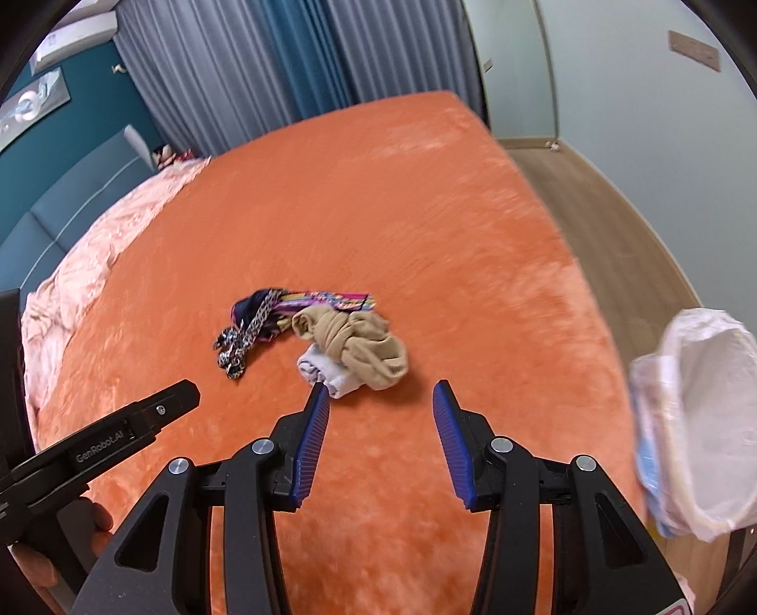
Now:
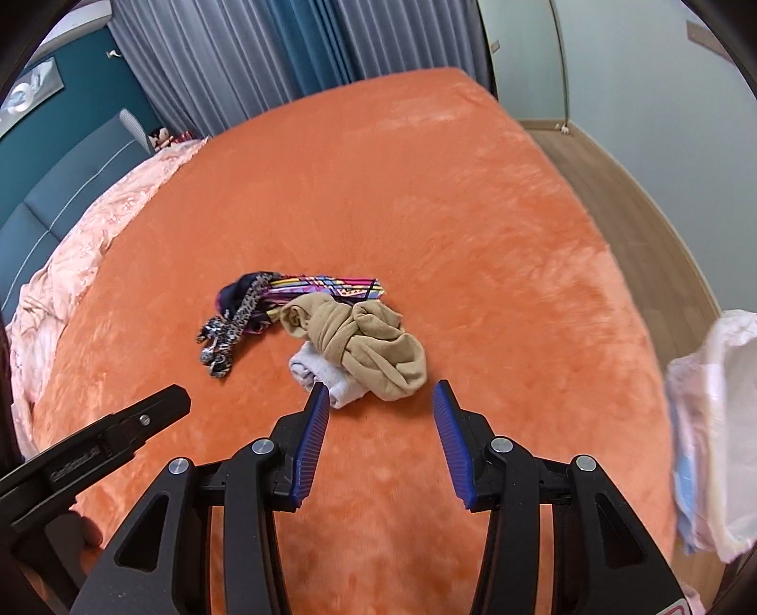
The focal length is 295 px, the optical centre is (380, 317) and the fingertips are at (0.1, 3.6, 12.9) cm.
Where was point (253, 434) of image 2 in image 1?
[258, 430]
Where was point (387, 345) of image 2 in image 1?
[377, 344]
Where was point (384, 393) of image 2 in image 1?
[374, 382]
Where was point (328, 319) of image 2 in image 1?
[330, 325]
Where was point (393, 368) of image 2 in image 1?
[381, 362]
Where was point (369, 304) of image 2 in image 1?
[363, 313]
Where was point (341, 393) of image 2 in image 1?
[340, 384]
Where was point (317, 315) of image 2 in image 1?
[321, 322]
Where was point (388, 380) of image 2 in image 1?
[377, 371]
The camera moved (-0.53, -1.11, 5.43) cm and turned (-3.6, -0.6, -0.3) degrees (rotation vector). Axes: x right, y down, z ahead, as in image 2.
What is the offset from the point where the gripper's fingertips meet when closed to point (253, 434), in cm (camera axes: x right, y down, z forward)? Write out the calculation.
Same point in image 1: (258, 430)
Lens distortion: too large to triangulate
Depth ≈ 23.4 cm
Right of the camera ≈ -11.5 cm
Down from the camera ≈ 10.7 cm
Offset = (right, down, depth) - fingertips = (-11.5, 10.7, 23.4) - (0.1, 3.6, 12.9) = (-11.6, 7.1, 10.5) cm
Between the fingers? no
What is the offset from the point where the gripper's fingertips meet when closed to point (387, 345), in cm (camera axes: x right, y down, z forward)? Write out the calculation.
Same point in image 1: (377, 344)
Lens distortion: small
With the camera's turn undone = (377, 344) rotated by (3.6, 0.6, 0.3) degrees = (380, 325)
Shift in y = 325 - 345 = -20 px
Pixels from centre = 325 - 317 = 8 px
Depth = (focal length * move down - pixels from centre * move ahead) / shift = (295 * (-1.11) - 8 * 5.43) / (-20) = (-327.45 - 43.44) / (-20) = -370.89 / (-20) = 18.5 cm
Right of the camera = (x - centre x) * depth / focal length = (387 - 380) * 18.5 / 295 = 0.4 cm
Down from the camera = (y - centre y) * depth / focal length = (345 - 317) * 18.5 / 295 = 1.8 cm
Offset = (right, down, depth) - fingertips = (0.4, 1.8, 18.5) - (0.1, 3.6, 12.9) = (0.3, -1.8, 5.6) cm
Between the fingers? no
